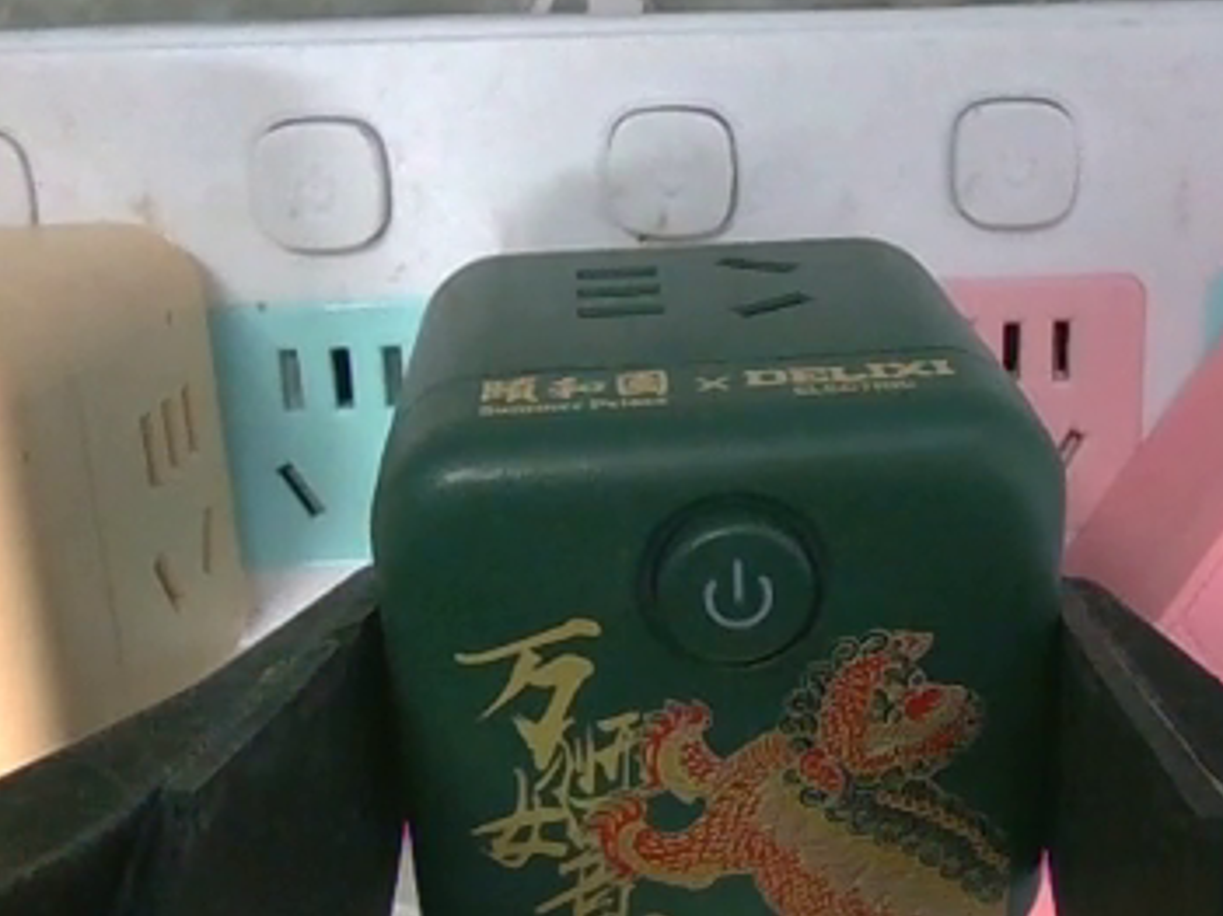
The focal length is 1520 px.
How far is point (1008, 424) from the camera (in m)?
0.124
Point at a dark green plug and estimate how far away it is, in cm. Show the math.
Location: (714, 505)
Endpoints: (390, 638), (1056, 604)
Size in pixels = √((1056 − 390)² + (638 − 604)²) = 667 px
Actual size ≈ 5.4 cm
Distance from the camera = focal length × actual size ÷ size in pixels = 1520 × 5.4 ÷ 667 = 12.3 cm
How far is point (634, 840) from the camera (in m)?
0.128
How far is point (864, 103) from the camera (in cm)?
18.4
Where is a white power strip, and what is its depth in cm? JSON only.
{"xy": [1168, 138], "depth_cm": 18.8}
